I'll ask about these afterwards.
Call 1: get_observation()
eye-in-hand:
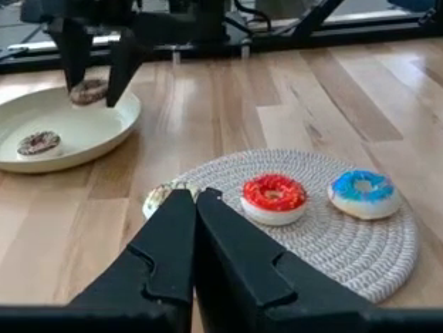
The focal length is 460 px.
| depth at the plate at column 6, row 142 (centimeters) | 51.8 |
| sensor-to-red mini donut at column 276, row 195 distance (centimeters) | 37.5 |
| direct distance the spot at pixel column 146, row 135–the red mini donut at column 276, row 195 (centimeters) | 20.4 |
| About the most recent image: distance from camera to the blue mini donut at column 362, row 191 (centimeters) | 37.3 |
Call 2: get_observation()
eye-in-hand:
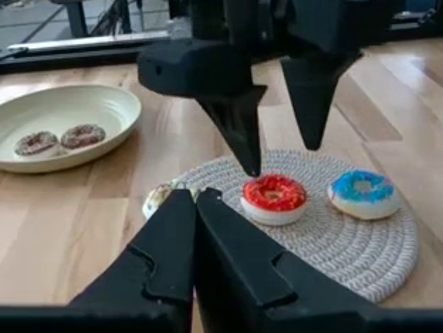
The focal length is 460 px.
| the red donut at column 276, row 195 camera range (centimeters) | 37.3 |
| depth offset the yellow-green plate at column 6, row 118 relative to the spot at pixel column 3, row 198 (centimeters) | 12.1 |
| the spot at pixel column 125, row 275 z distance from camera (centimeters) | 6.4 |
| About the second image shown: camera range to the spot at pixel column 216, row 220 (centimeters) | 8.9 |
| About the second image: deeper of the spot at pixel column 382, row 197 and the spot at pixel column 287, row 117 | spot at pixel column 287, row 117 |
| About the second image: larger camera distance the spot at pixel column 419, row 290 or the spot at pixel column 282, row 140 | spot at pixel column 282, row 140 |
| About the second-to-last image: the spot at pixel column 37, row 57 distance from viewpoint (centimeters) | 76.2 |
